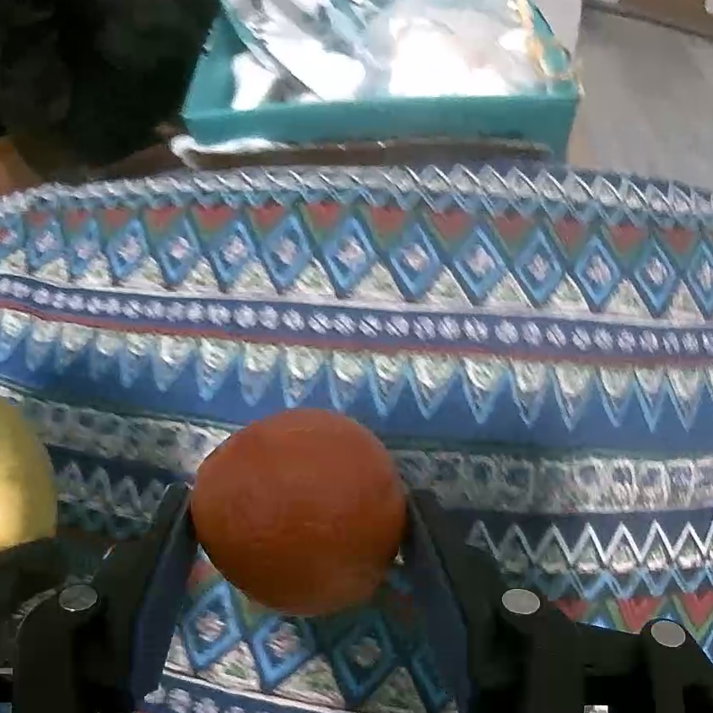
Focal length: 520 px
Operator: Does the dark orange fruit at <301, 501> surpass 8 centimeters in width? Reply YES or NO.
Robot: NO
